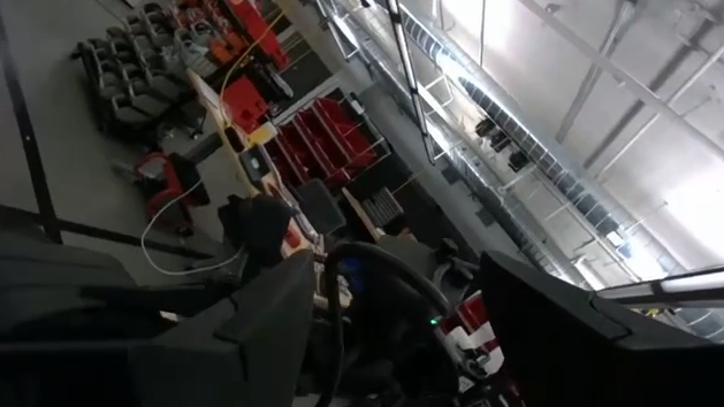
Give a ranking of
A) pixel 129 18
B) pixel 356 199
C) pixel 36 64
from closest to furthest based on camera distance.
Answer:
pixel 36 64 → pixel 129 18 → pixel 356 199

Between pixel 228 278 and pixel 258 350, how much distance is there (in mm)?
198

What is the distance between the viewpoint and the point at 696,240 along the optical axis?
255.7 cm

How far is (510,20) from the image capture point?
2906 millimetres

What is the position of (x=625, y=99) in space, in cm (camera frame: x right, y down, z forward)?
(171.9, -67.9, 239.5)

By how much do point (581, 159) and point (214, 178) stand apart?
117.77 inches

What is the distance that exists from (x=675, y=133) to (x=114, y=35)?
3.882m

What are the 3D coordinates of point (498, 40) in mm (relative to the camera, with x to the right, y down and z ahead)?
(1180, -1403, 3190)

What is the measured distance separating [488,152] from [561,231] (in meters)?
1.116

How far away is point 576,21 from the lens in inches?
93.67

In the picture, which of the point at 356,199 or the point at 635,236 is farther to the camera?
the point at 356,199

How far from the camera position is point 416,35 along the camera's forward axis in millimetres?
3902

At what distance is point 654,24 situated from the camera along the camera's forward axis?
1.930 metres

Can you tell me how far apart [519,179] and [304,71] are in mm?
3066

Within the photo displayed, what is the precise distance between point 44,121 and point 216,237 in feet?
4.038

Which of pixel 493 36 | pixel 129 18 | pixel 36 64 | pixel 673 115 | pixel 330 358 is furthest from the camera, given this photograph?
pixel 493 36

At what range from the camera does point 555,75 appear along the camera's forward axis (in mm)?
2815

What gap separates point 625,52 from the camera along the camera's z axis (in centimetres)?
216.9

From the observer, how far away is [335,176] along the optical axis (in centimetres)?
450.4

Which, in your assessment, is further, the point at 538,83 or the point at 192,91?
the point at 538,83

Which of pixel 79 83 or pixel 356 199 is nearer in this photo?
pixel 79 83

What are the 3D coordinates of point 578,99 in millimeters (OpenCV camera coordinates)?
(1568, -754, 2670)

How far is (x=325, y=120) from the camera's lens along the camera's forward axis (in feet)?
15.299
